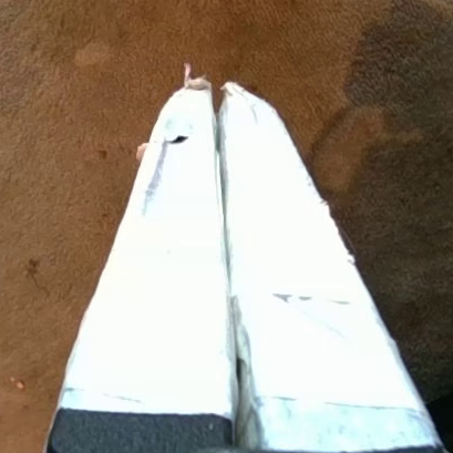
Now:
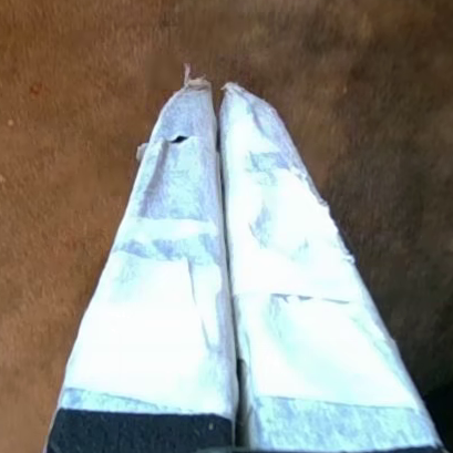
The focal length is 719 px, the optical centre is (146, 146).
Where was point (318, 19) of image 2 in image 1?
out of view
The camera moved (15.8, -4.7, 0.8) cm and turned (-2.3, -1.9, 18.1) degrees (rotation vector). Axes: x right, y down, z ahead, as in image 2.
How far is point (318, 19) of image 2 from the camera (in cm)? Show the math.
In image 1: out of view, so can't triangulate
Estimated depth ≈ 52.3 cm
